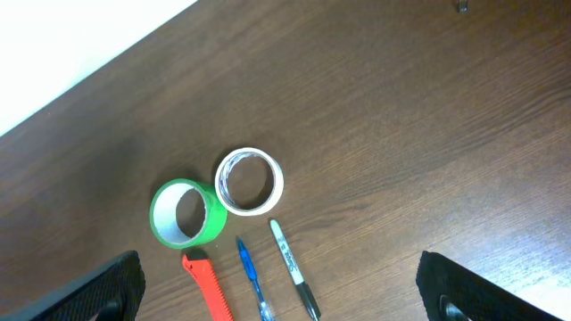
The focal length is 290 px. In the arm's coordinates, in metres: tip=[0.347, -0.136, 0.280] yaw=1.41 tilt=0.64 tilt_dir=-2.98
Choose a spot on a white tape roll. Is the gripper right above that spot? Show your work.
White tape roll: pixel (248, 152)
Going straight down, the gripper lands at: (334, 226)
Error right in the picture ~ -0.113 m
Error up in the picture ~ 0.097 m
Picture right, in the arm's axes = (cos(yaw), sin(yaw)) = (cos(1.41), sin(1.41)) = (0.160, 0.987)
Picture up, in the arm's axes = (-sin(yaw), cos(yaw)) = (-0.987, 0.160)
Move = error right * picture right + error up * picture up = -0.113 * (0.160, 0.987) + 0.097 * (-0.987, 0.160) = (-0.114, -0.096) m
New position = tip + move = (0.347, -0.136) + (-0.114, -0.096) = (0.233, -0.232) m
Length of the move = sqrt((-0.114)**2 + (-0.096)**2) = 0.149 m
Lined up (within 0.02 m)? 0.149 >= 0.02, so no
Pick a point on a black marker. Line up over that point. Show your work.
Black marker: pixel (308, 300)
Going straight down, the gripper lands at: (334, 226)
Error right in the picture ~ -0.034 m
Error up in the picture ~ -0.091 m
Picture right, in the arm's axes = (cos(yaw), sin(yaw)) = (cos(1.41), sin(1.41)) = (0.160, 0.987)
Picture up, in the arm's axes = (-sin(yaw), cos(yaw)) = (-0.987, 0.160)
Move = error right * picture right + error up * picture up = -0.034 * (0.160, 0.987) + (-0.091) * (-0.987, 0.160) = (0.084, -0.048) m
New position = tip + move = (0.347, -0.136) + (0.084, -0.048) = (0.431, -0.184) m
Length of the move = sqrt(0.084**2 + (-0.048)**2) = 0.097 m
Lined up before moving (within 0.02 m)? 0.097 >= 0.02, so no
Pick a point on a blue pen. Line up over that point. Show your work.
Blue pen: pixel (251, 275)
Going straight down, the gripper lands at: (334, 226)
Error right in the picture ~ -0.108 m
Error up in the picture ~ -0.064 m
Picture right, in the arm's axes = (cos(yaw), sin(yaw)) = (cos(1.41), sin(1.41)) = (0.160, 0.987)
Picture up, in the arm's axes = (-sin(yaw), cos(yaw)) = (-0.987, 0.160)
Move = error right * picture right + error up * picture up = -0.108 * (0.160, 0.987) + (-0.064) * (-0.987, 0.160) = (0.046, -0.117) m
New position = tip + move = (0.347, -0.136) + (0.046, -0.117) = (0.393, -0.253) m
Length of the move = sqrt(0.046**2 + (-0.117)**2) = 0.126 m
Lined up before moving (within 0.02 m)? 0.126 >= 0.02, so no
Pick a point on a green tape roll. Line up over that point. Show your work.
Green tape roll: pixel (169, 234)
Going straight down, the gripper lands at: (334, 226)
Error right in the picture ~ -0.217 m
Error up in the picture ~ -0.015 m
Picture right, in the arm's axes = (cos(yaw), sin(yaw)) = (cos(1.41), sin(1.41)) = (0.160, 0.987)
Picture up, in the arm's axes = (-sin(yaw), cos(yaw)) = (-0.987, 0.160)
Move = error right * picture right + error up * picture up = -0.217 * (0.160, 0.987) + (-0.015) * (-0.987, 0.160) = (-0.020, -0.217) m
New position = tip + move = (0.347, -0.136) + (-0.020, -0.217) = (0.327, -0.353) m
Length of the move = sqrt((-0.020)**2 + (-0.217)**2) = 0.218 m
Lined up before moving (within 0.02 m)? 0.218 >= 0.02, so no
